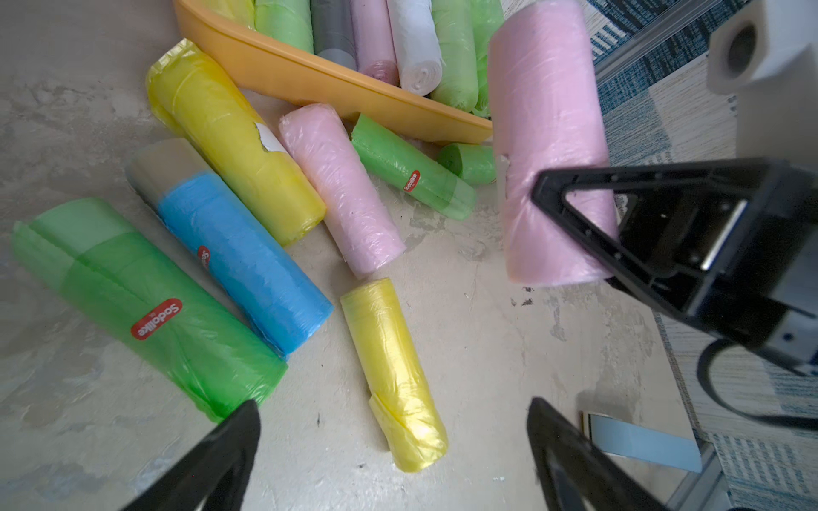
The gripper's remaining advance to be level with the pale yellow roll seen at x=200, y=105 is 14.7 centimeters.
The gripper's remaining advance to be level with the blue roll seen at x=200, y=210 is 10.2 centimeters.
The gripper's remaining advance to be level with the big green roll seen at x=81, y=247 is 6.6 centimeters.
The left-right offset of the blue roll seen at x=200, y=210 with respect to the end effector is 11.8 centimeters to the left.
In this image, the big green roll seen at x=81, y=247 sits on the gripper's left.
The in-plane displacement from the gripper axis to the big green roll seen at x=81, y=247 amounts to 15.8 centimeters to the left and 2.3 centimeters up.
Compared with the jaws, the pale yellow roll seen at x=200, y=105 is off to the left.
